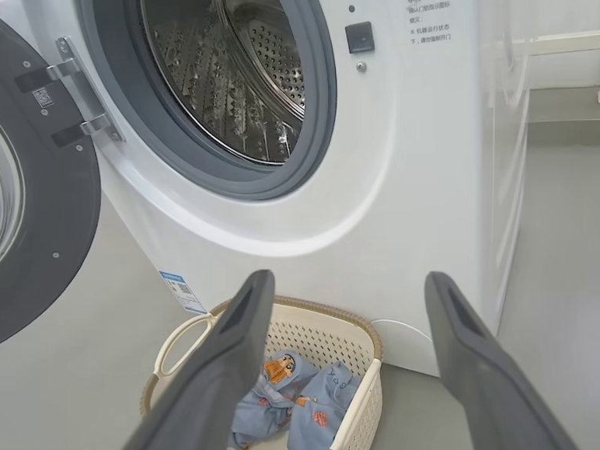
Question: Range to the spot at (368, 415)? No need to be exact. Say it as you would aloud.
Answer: forty-three centimetres

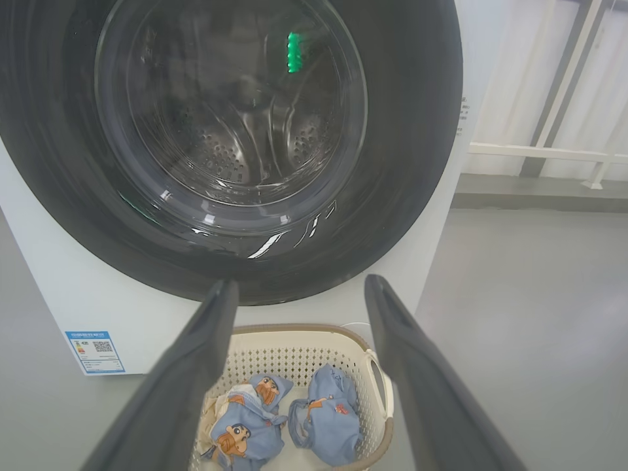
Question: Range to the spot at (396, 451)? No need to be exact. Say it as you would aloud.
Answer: fifty centimetres

